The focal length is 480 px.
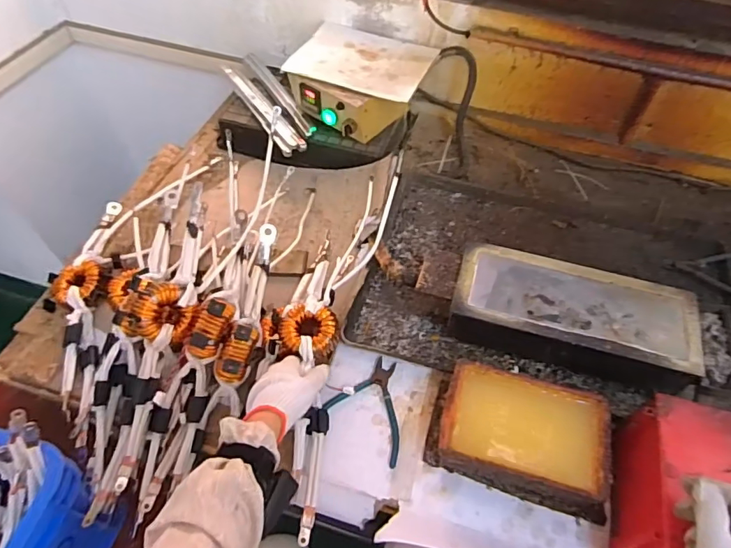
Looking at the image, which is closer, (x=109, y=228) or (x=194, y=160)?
(x=109, y=228)

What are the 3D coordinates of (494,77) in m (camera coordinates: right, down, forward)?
(0.272, -0.409, 1.000)

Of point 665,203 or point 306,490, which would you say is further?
point 665,203

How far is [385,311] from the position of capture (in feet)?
2.496

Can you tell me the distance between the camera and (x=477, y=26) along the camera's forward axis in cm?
94.1

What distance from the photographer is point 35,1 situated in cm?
122.0

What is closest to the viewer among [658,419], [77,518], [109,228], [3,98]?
[658,419]

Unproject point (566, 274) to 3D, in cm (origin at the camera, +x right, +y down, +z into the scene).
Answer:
(30.2, 0.0, 70.0)

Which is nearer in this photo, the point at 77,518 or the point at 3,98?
the point at 77,518

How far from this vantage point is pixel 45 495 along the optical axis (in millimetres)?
536

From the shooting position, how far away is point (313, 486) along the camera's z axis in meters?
0.579

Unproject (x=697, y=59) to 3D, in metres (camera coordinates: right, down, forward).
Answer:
(0.607, -0.391, 0.848)

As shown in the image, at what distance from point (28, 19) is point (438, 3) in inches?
38.96

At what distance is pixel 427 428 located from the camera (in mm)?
644

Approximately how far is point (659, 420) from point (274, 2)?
1.057m

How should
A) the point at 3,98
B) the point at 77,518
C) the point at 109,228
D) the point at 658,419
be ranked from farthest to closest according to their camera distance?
the point at 3,98
the point at 109,228
the point at 77,518
the point at 658,419

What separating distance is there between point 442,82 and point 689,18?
1.538 ft

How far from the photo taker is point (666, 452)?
508mm

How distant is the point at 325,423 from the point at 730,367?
539 mm

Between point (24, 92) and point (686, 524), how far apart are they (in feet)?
4.884

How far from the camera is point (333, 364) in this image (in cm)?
70.3

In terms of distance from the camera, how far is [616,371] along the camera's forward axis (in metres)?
0.684

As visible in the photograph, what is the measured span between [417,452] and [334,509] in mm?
125
